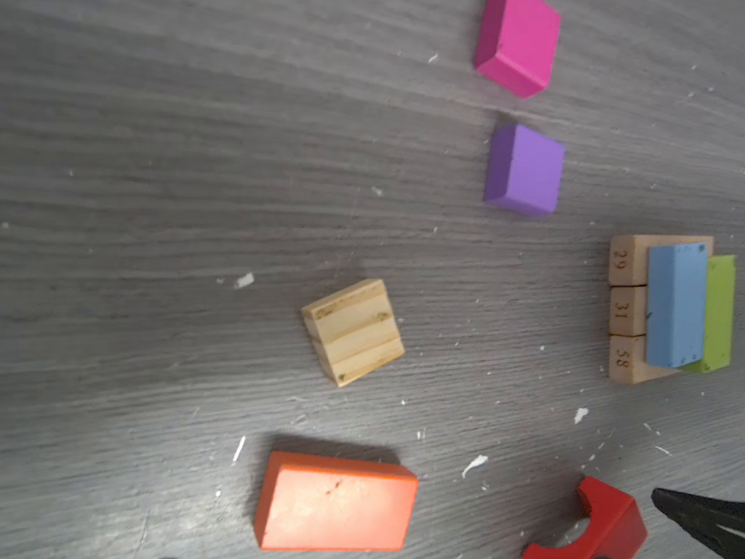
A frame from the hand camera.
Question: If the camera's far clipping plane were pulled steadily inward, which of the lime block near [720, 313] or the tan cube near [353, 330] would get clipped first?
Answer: the lime block

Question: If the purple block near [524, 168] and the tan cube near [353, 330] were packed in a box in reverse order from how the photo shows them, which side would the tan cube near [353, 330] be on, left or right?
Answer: right

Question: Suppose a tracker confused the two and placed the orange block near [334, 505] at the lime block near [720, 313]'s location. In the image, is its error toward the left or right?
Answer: right

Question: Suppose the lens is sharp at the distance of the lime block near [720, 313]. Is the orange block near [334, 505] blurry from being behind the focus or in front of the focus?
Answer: in front of the focus

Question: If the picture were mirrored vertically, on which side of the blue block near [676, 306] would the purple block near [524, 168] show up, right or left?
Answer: left

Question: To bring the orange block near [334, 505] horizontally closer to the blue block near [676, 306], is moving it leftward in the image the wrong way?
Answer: yes

